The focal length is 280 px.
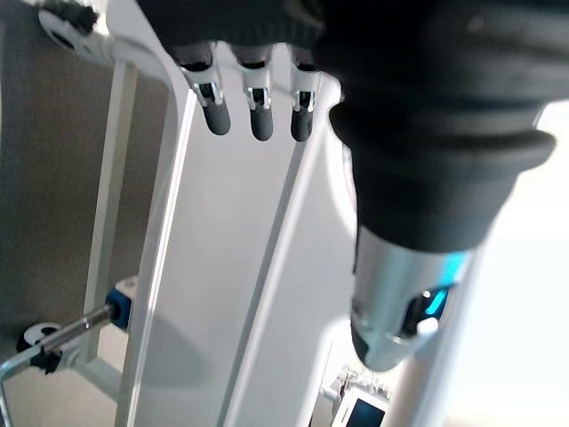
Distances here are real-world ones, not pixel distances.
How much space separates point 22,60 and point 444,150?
2.239 feet

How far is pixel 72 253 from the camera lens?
0.662m

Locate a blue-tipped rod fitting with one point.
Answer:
(115, 302)

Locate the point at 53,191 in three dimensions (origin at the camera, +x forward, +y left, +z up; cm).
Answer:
(57.8, 49.4, 7.7)

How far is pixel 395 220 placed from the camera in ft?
0.203

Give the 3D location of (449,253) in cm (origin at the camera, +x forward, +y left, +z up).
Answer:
(6.3, -3.6, -0.6)

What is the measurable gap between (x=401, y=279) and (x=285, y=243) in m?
0.136

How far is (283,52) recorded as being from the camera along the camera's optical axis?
186 millimetres

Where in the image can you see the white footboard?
(240, 266)

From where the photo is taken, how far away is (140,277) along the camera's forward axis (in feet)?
0.972

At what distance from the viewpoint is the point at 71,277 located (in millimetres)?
684

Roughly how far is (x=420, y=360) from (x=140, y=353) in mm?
270

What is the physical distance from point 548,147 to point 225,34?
0.074 metres

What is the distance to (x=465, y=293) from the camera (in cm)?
14.7

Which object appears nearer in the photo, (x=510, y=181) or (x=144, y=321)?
(x=510, y=181)

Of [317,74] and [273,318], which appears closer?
[317,74]

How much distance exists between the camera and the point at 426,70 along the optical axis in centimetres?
4.4

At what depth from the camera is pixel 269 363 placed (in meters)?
0.219

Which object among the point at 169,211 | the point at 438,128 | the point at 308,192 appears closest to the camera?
the point at 438,128
